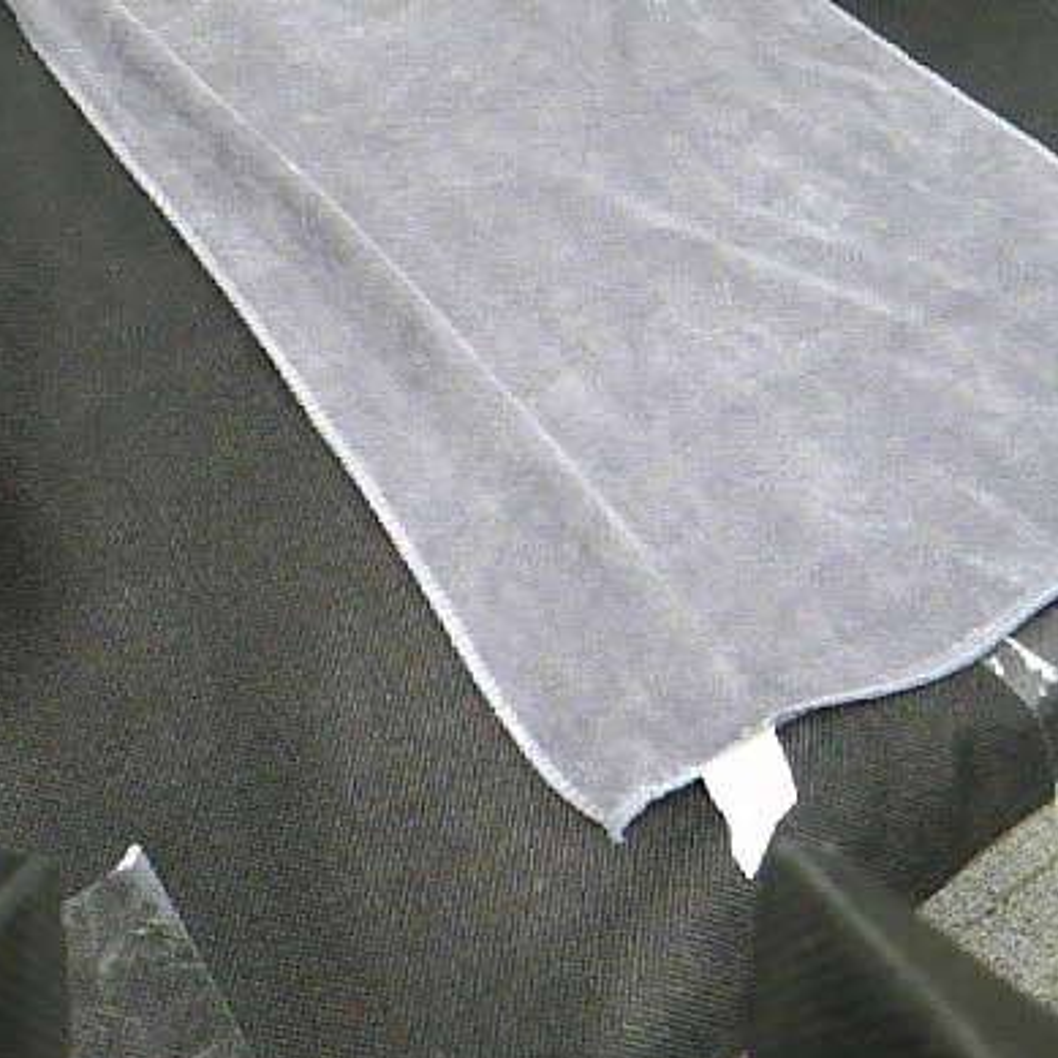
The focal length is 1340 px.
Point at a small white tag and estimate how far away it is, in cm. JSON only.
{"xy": [749, 781], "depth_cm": 37.6}
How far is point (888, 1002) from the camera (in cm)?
9.3
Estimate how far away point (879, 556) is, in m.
0.417
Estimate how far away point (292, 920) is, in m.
0.361
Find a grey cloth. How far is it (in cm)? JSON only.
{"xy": [738, 373], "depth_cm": 46.2}
